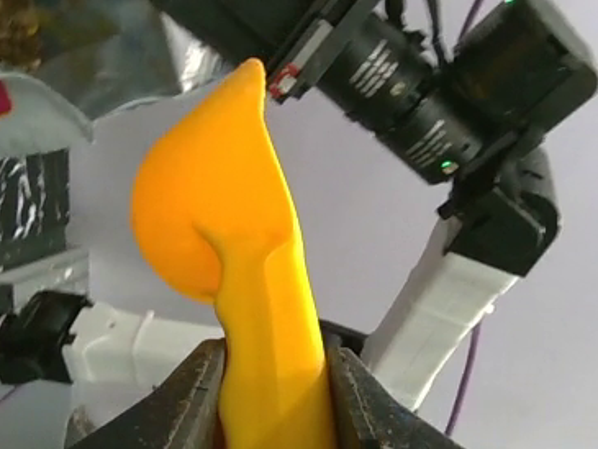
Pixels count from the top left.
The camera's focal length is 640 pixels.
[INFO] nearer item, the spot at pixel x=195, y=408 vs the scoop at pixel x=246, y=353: spot at pixel x=195, y=408
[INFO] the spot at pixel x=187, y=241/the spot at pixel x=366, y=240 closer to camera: spot at pixel x=187, y=241
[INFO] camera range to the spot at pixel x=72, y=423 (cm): 90
